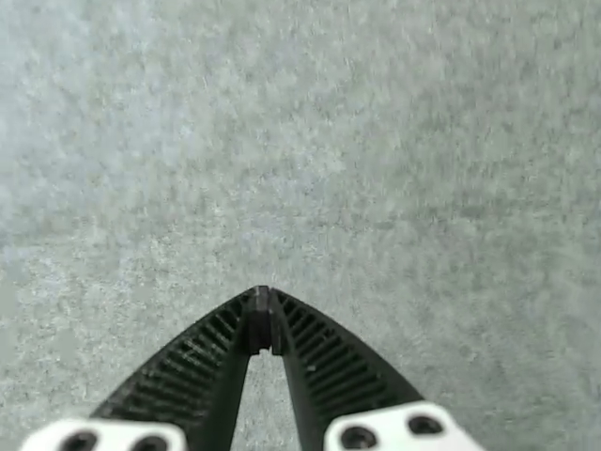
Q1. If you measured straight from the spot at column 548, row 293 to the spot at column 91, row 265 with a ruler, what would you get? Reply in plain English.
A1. The vector from the spot at column 548, row 293 to the spot at column 91, row 265 has a length of 271 mm.

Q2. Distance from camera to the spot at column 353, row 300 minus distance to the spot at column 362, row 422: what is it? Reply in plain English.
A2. The spot at column 353, row 300 is more remote from the camera than the spot at column 362, row 422 by 180 mm.

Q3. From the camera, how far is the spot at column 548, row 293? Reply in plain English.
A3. The estimated depth of the spot at column 548, row 293 from the camera is 251 mm.

